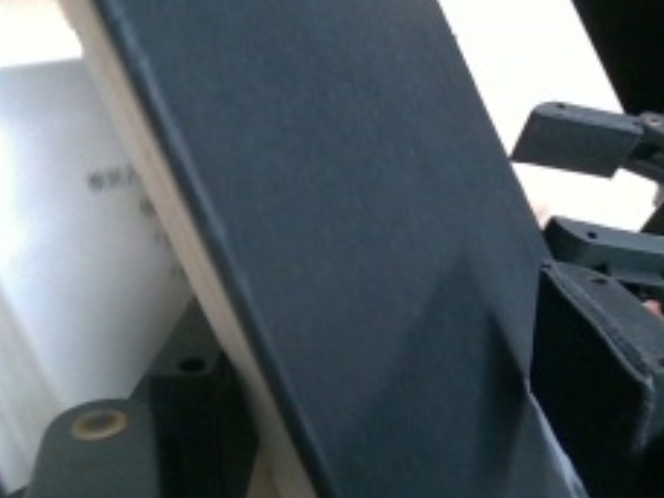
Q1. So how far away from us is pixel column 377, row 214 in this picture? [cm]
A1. 9.1 cm, roughly.

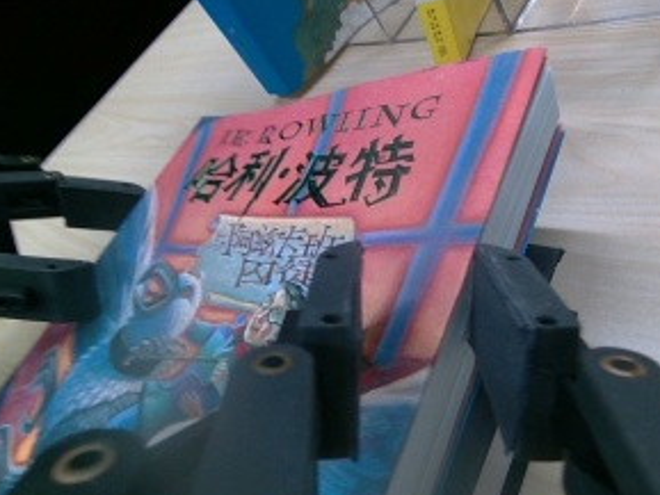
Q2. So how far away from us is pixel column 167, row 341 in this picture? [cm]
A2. 15.4 cm, roughly.

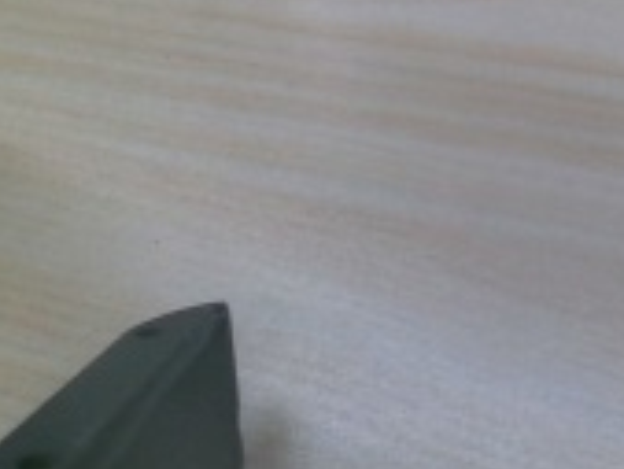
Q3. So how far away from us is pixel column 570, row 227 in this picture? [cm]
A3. 11.5 cm, roughly.

